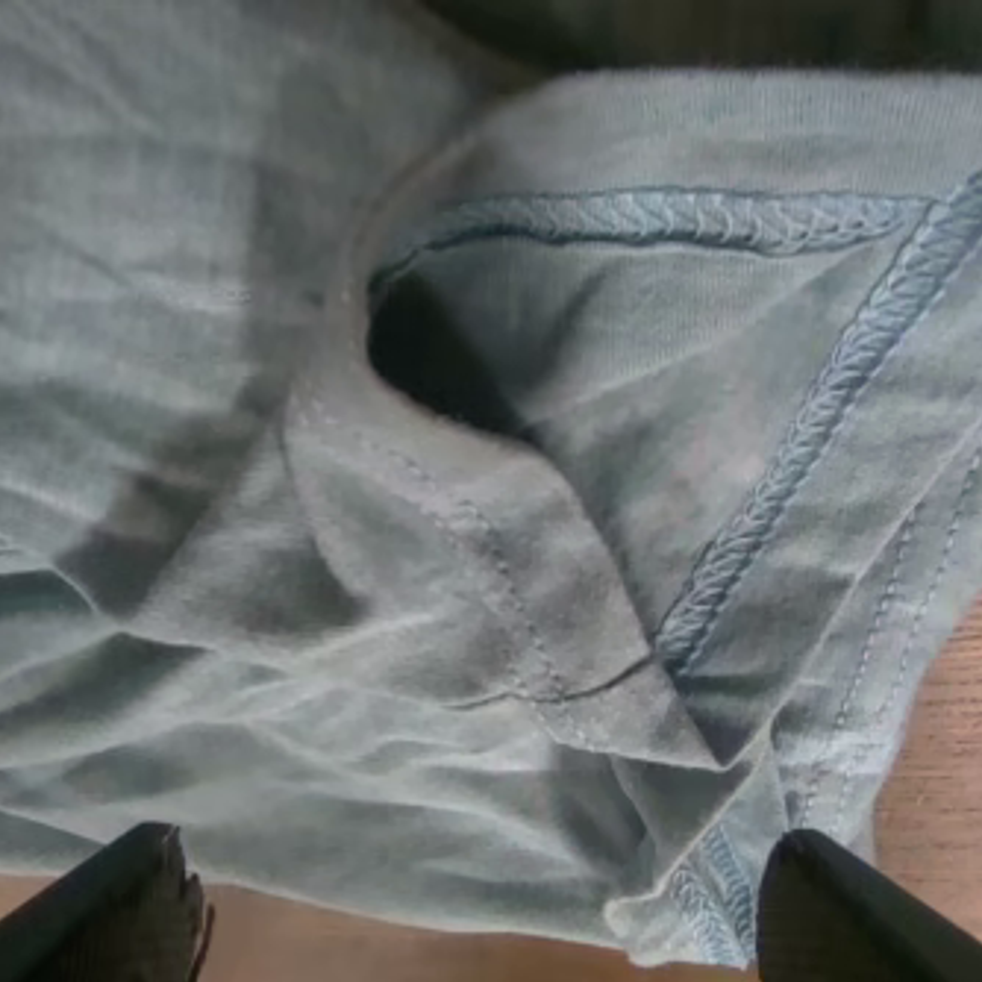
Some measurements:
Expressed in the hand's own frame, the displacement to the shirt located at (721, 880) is 43 millimetres right, 53 millimetres down and 53 millimetres forward.
